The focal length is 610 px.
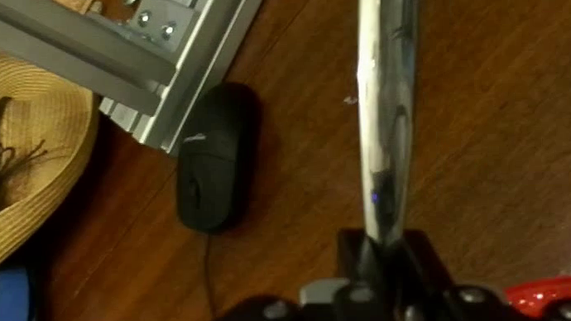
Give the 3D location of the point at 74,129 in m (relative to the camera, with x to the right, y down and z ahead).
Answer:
(-0.180, -0.026, 0.514)

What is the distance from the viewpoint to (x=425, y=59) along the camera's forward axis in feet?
1.10

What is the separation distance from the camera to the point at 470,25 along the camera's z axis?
324 millimetres

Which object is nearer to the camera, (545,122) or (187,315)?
(545,122)

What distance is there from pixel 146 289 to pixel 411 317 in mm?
324

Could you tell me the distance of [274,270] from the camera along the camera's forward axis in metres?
0.36

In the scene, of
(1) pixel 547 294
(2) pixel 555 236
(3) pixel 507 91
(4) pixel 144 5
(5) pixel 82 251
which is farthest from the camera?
(5) pixel 82 251

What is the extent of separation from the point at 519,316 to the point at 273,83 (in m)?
0.31

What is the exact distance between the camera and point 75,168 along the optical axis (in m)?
0.49

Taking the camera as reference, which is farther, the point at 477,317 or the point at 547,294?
the point at 547,294

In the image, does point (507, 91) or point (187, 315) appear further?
point (187, 315)

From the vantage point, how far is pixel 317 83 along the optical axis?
38.6cm

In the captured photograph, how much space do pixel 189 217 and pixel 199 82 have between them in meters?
0.10

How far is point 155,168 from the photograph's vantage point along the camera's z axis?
0.47 metres

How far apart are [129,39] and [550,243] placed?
0.28m

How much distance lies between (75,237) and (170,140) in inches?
6.04

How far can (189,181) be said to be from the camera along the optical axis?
1.296ft

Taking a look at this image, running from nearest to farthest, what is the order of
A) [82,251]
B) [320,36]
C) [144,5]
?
1. [320,36]
2. [144,5]
3. [82,251]

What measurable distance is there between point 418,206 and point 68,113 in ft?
1.11

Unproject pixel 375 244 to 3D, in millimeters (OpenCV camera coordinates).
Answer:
(23, 22, 156)

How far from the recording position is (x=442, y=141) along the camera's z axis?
313mm

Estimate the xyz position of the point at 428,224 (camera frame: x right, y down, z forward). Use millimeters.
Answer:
(71, 32, 303)

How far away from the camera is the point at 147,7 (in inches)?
17.98
